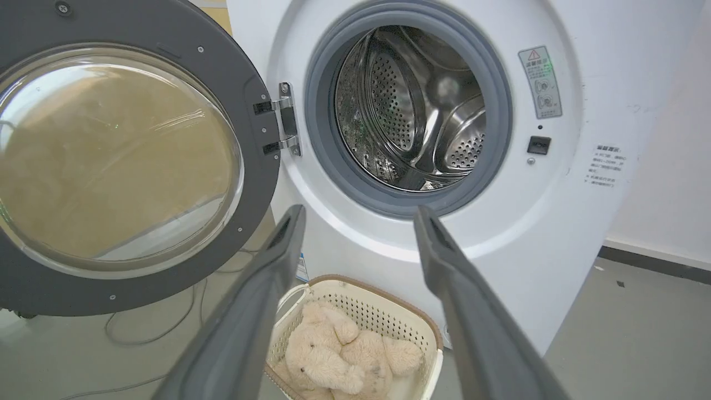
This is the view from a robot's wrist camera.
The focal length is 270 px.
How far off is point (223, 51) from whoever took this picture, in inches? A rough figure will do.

I'd estimate 16 in.

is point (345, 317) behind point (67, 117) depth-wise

Yes.

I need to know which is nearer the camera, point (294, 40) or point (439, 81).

Point (294, 40), by the look of it.

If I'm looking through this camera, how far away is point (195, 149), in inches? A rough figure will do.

Roughly 16 in.

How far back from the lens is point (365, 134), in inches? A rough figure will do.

Approximately 33 in.

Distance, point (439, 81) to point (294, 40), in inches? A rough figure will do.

~17 in

